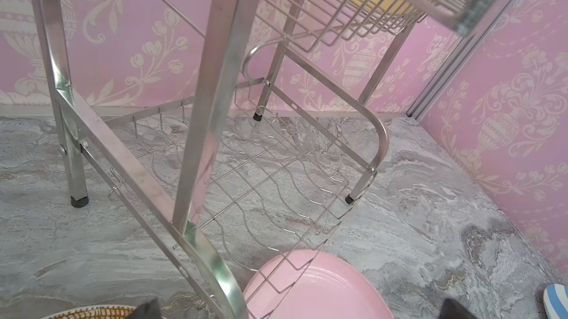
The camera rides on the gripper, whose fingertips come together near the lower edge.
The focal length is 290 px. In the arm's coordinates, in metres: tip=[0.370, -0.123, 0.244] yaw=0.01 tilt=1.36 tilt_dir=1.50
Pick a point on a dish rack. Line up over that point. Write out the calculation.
Dish rack: pixel (264, 176)
Going straight down, the gripper lands: below the image
Error right in the image: about 0.037 m
Error up in the image: about 0.295 m
Image right, in the arm's axes = (cos(yaw), sin(yaw)) = (cos(0.01), sin(0.01)) = (1.000, 0.010)
Image up, in the arm's axes = (-sin(yaw), cos(yaw)) = (-0.010, 1.000)
Move = error right * image right + error up * image up = 0.037 * (1.000, 0.010) + 0.295 * (-0.010, 1.000) = (0.034, 0.295) m
Target = tip + move = (0.370, -0.123) + (0.034, 0.295) = (0.404, 0.172) m
Distance to move = sqrt(0.034^2 + 0.295^2) = 0.297 m
Lined up already (within 0.02 m)? 0.297 >= 0.02, so no
